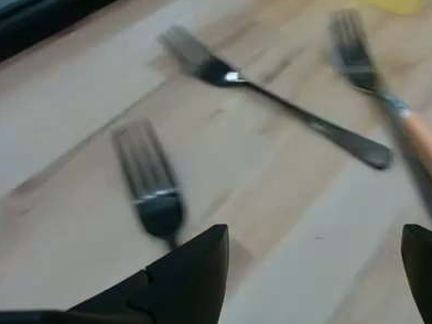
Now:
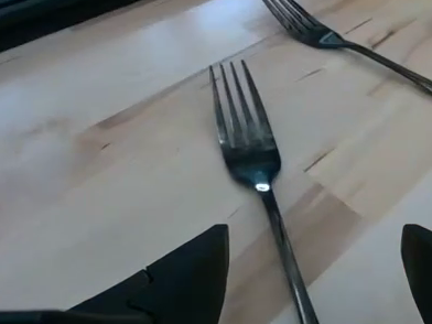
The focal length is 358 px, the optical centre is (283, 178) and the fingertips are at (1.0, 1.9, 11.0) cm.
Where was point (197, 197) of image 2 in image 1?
[114, 253]
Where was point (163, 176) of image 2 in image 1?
[83, 237]
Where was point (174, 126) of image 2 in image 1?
[89, 183]
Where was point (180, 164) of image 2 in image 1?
[97, 223]
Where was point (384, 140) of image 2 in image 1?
[274, 179]
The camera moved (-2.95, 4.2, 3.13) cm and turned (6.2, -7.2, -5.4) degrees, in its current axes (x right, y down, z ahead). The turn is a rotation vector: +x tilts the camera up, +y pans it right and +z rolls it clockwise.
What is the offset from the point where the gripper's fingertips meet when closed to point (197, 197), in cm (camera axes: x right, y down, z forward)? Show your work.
Same point in image 1: (114, 253)
Lens distortion: small
Corrected for the turn = (114, 253) rotated by (-6.2, 7.2, 5.4) degrees = (155, 276)
Disparity in y = 276 − 197 = 79 px
Pixels from centre = 276 − 178 = 98 px
Depth = (focal length × move down − pixels from centre × move ahead) / disparity = (358 × 4.2 − 98 × 3.13) / 79 = (1503.6 − 306.74) / 79 = 1196.86 / 79 = 15.2 cm
Right of the camera = (x − centre x) × depth / focal length = (197 − 283) × 15.2 / 358 = -3.7 cm
Down from the camera = (y − centre y) × depth / focal length = (197 − 178) × 15.2 / 358 = 0.8 cm
Offset = (right, down, depth) − fingertips = (-3.7, 0.8, 15.2) − (1.0, 1.9, 11.0) = (-4.7, -1.1, 4.2) cm
Would the fingertips close on that exact spot? no
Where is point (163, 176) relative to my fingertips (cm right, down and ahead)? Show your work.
Same point in image 1: (83, 237)
Lens distortion: small
Corrected for the turn = (83, 237) rotated by (-6.2, 7.2, 5.4) degrees = (129, 256)
Disparity in y = 256 − 176 = 80 px
Pixels from centre = 256 − 178 = 78 px
Depth = (focal length × move down − pixels from centre × move ahead) / disparity = (358 × 4.2 − 78 × 3.13) / 80 = (1503.6 − 244.14) / 80 = 1259.46 / 80 = 15.7 cm
Right of the camera = (x − centre x) × depth / focal length = (163 − 283) × 15.7 / 358 = -5.3 cm
Down from the camera = (y − centre y) × depth / focal length = (176 − 178) × 15.7 / 358 = -0.1 cm
Offset = (right, down, depth) − fingertips = (-5.3, -0.1, 15.7) − (1.0, 1.9, 11.0) = (-6.3, -2.0, 4.7) cm
Would the fingertips close on that exact spot? no
